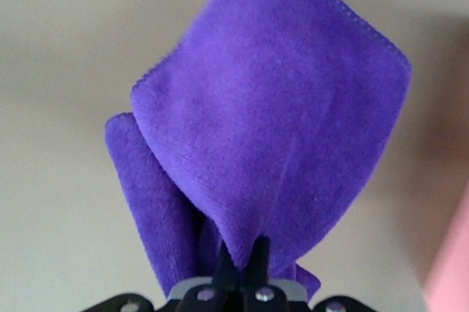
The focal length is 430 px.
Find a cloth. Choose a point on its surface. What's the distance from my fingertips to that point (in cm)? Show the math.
Where the fingertips would meet: pixel (248, 262), depth ≈ 16.4 cm
Cloth: pixel (255, 134), depth ≈ 16.5 cm
Ahead = object depth - fingertip depth = 16.5 - 16.4 = 0.1 cm
Right of the fingertips ≈ 0.3 cm
Down from the fingertips ≈ -4.9 cm
Total distance = √(ahead² + right² + down²) = √(0.1² + 0.3² + (-4.9)²) = 4.9 cm
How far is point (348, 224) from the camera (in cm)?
39.8
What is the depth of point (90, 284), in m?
0.431
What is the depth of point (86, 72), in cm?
33.1
